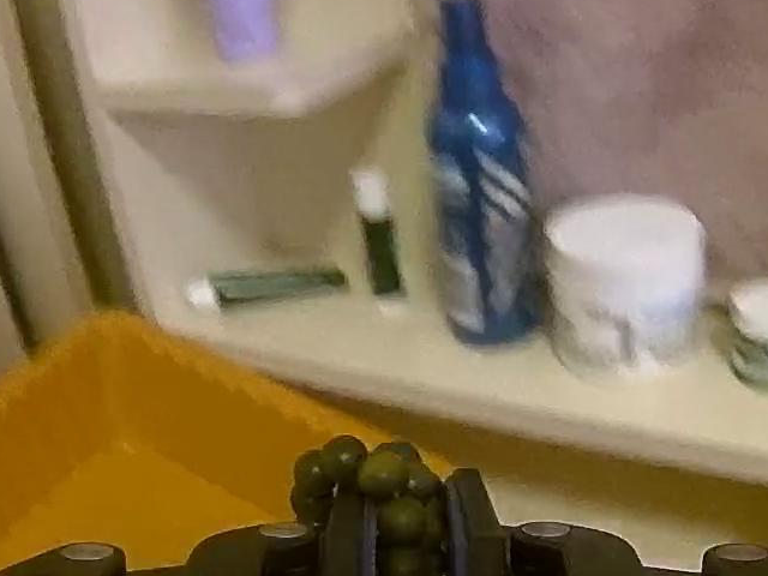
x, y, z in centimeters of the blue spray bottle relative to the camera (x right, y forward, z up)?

(3.0, 36.2, 3.9)

